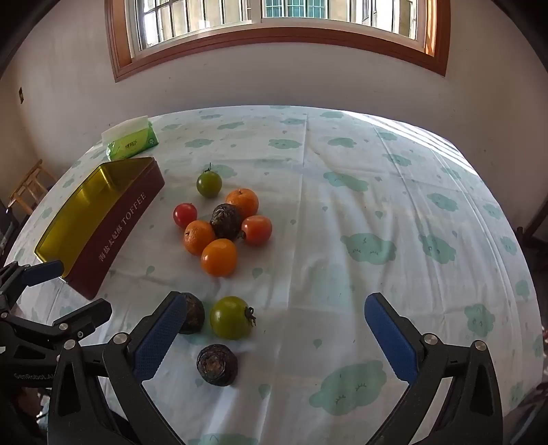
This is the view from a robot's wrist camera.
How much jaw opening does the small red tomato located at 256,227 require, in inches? 1.2 inches
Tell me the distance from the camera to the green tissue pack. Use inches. 15.0 inches
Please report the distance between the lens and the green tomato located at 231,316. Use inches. 5.9 inches
